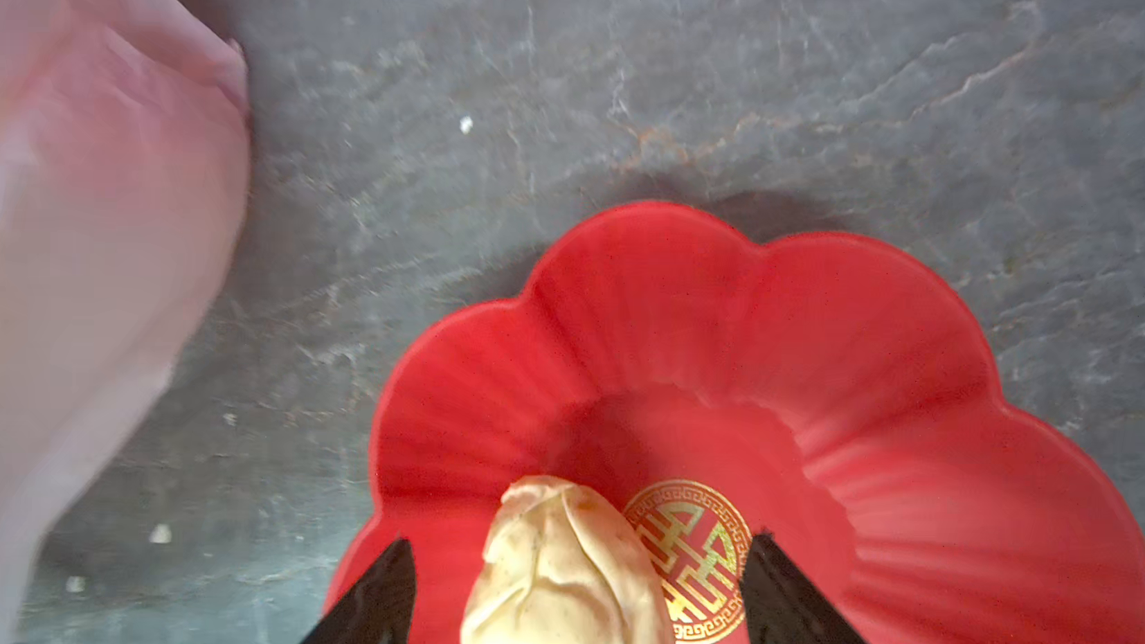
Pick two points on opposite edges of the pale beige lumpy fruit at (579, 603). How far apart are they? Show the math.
True size ~ 6.3 cm
Opposite edges: (467, 603), (664, 603)
Size in the image = 664 - 467 = 197 px
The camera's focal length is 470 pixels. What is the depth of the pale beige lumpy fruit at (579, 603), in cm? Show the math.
Depth = focal length * true size / size in the image = 470 * 6.3 / 197 = 15.0 cm
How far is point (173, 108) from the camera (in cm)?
21.1
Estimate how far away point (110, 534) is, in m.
0.230
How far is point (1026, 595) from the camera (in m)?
0.152
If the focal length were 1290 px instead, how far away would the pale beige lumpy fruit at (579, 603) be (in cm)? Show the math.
Depth = focal length * true size / size in the image = 1290 * 6.3 / 197 = 41.3 cm
